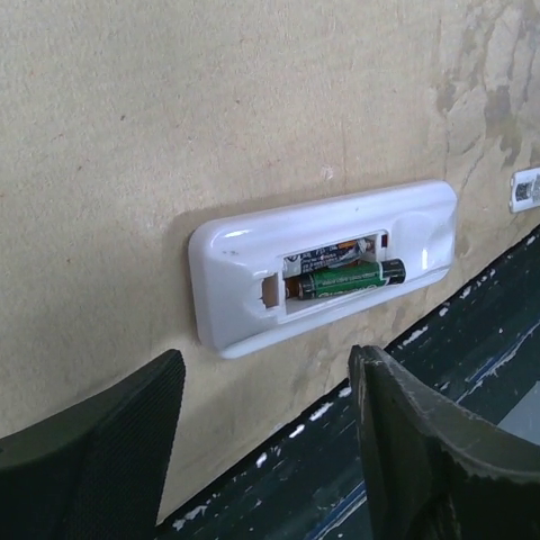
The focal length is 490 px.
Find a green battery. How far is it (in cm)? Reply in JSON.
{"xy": [330, 281], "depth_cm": 18.2}
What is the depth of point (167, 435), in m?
0.124
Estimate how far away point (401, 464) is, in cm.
9.3
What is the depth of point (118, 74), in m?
0.140
